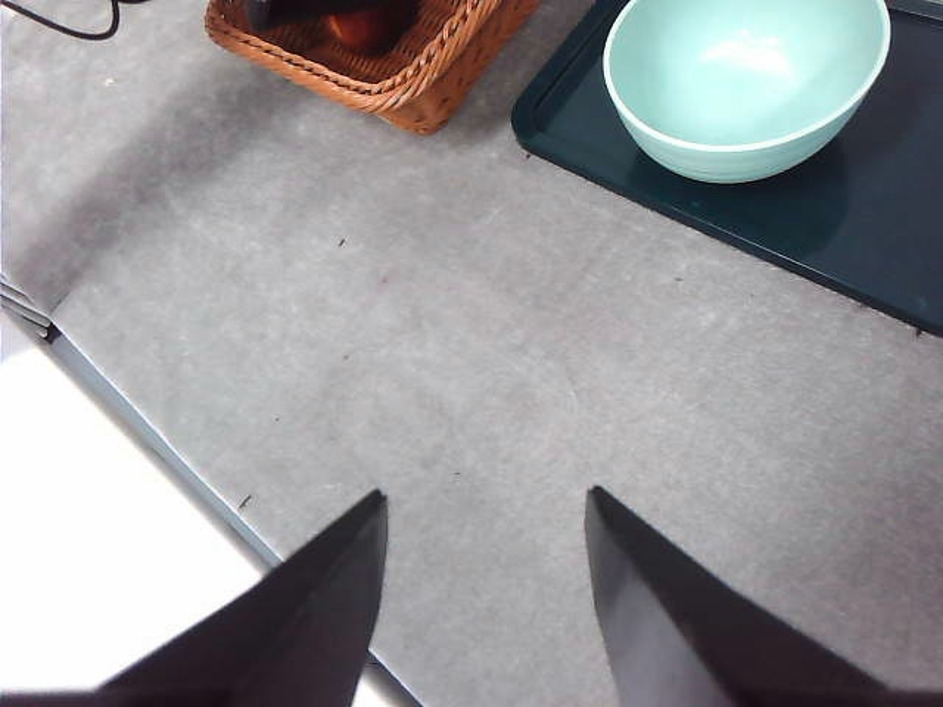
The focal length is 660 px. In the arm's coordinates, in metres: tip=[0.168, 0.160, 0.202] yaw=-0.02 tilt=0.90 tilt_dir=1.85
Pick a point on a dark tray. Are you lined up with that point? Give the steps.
Dark tray: at (849, 220)
Going straight down, the gripper lands at: (630, 615)
Offset right in the image ≈ 0.117 m
Offset up in the image ≈ 0.167 m
Image right, in the arm's axes = (cos(yaw), sin(yaw)) = (cos(-0.02), sin(-0.02)) = (1.000, -0.020)
Image up, in the arm's axes = (-sin(yaw), cos(yaw)) = (0.020, 1.000)
Move = offset right × image right + offset up × image up = 0.117 × (1.000, -0.020) + 0.167 × (0.020, 1.000) = (0.120, 0.165) m
Target = tip + move = (0.168, 0.160) + (0.120, 0.165) = (0.288, 0.325) m
Distance to move = √(0.120² + 0.165²) = 0.204 m
Lined up (within 0.02 m)? 0.204 ≥ 0.02, so no
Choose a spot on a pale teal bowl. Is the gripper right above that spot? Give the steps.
Pale teal bowl: at (731, 89)
Going straight down, the gripper lands at: (630, 615)
Offset right in the image ≈ 0.078 m
Offset up in the image ≈ 0.257 m
Image right, in the arm's axes = (cos(yaw), sin(yaw)) = (cos(-0.02), sin(-0.02)) = (1.000, -0.020)
Image up, in the arm's axes = (-sin(yaw), cos(yaw)) = (0.020, 1.000)
Move = offset right × image right + offset up × image up = 0.078 × (1.000, -0.020) + 0.257 × (0.020, 1.000) = (0.083, 0.255) m
Target = tip + move = (0.168, 0.160) + (0.083, 0.255) = (0.251, 0.415) m
Distance to move = √(0.083² + 0.255²) = 0.268 m
Lined up (within 0.02 m)? 0.268 ≥ 0.02, so no
